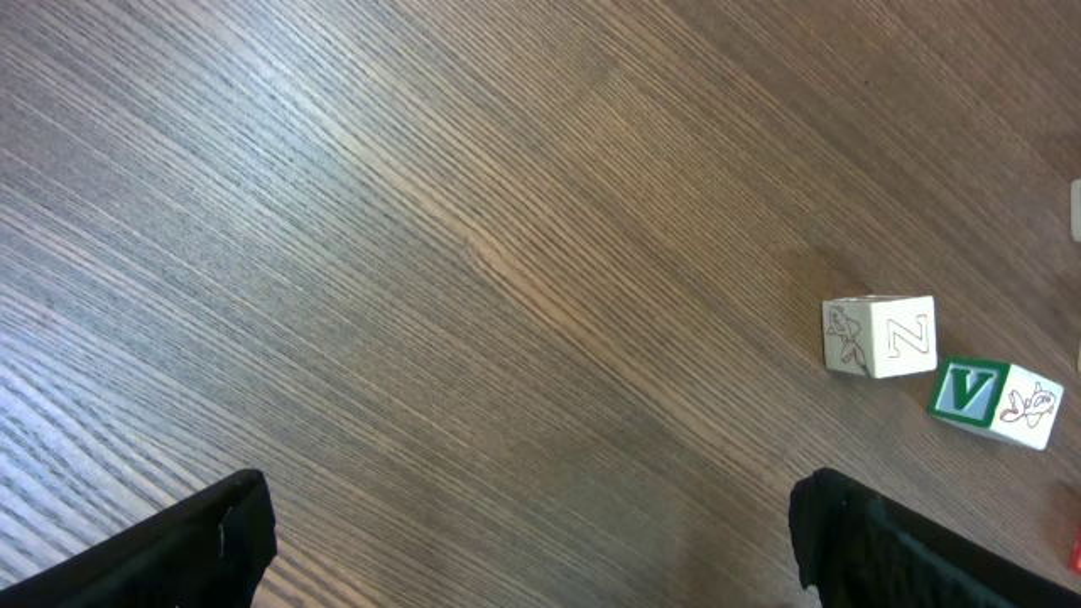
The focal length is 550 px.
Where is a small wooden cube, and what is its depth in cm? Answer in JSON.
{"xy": [875, 326], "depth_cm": 21.1}
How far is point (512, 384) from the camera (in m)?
0.215
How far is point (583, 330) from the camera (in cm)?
21.9
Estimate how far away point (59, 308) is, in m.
0.184
